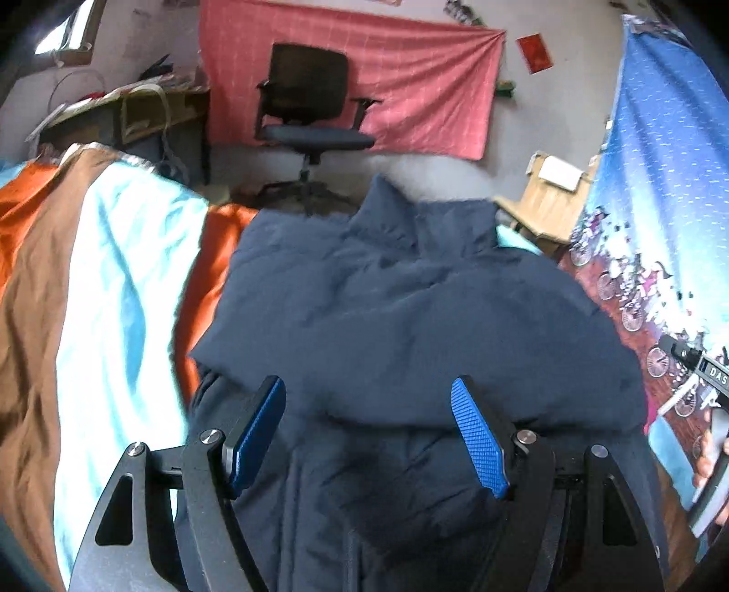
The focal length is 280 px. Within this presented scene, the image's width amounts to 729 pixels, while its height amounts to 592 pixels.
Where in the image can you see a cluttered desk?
[137,109]

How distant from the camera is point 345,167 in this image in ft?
5.384

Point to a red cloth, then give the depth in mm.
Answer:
(410,82), 1294 mm

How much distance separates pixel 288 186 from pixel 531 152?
1.919 m

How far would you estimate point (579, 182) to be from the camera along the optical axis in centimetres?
90.8

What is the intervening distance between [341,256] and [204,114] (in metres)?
1.460

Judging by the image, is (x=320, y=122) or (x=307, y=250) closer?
(x=307, y=250)

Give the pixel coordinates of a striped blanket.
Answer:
(114, 283)

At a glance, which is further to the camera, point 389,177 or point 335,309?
point 389,177

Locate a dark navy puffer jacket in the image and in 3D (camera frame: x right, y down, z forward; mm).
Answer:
(410,319), at (29, 8, 180)

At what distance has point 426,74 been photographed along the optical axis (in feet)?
4.146

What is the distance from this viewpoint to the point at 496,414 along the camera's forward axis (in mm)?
82

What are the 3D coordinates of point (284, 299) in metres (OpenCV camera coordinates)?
(-0.056, -0.005, 0.186)

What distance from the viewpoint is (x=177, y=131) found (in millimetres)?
1082

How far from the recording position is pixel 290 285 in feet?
0.639

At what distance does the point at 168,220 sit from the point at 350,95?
1.550m

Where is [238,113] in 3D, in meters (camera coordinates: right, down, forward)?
(-0.685, -1.052, 1.133)

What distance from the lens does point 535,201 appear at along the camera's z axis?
3.925 ft

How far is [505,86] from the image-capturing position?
1283 millimetres

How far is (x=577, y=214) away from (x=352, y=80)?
4.573ft

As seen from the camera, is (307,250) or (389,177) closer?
(307,250)

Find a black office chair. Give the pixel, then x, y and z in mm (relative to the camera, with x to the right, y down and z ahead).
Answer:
[315, 109], at (-265, -1039, 1192)
